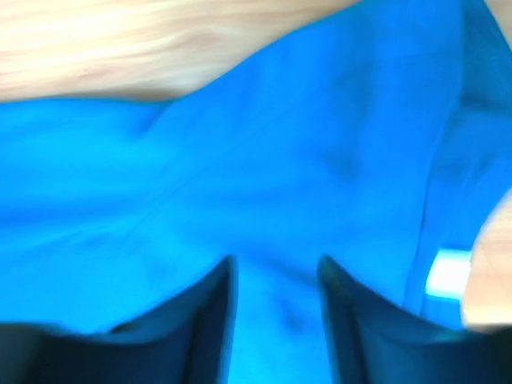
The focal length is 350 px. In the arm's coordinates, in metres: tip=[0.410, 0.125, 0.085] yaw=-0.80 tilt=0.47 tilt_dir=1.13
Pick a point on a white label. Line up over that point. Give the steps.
White label: pixel (449, 271)
Spot straight below the gripper: (299, 202)
Offset right in the picture ≈ 0.093 m
Offset up in the picture ≈ -0.039 m
Picture right, in the arm's axes = (cos(yaw), sin(yaw)) = (cos(-0.80), sin(-0.80)) = (0.697, -0.717)
Picture up, in the arm's axes = (-sin(yaw), cos(yaw)) = (0.717, 0.697)
Move = offset right × picture right + offset up × picture up = 0.093 × (0.697, -0.717) + (-0.039) × (0.717, 0.697) = (0.037, -0.094) m
Goal = tip + move = (0.410, 0.125) + (0.037, -0.094) = (0.447, 0.031) m
Distance to move = √(0.037² + (-0.094)²) = 0.101 m
Lined up to begin with (within 0.02 m)? 0.101 ≥ 0.02, so no
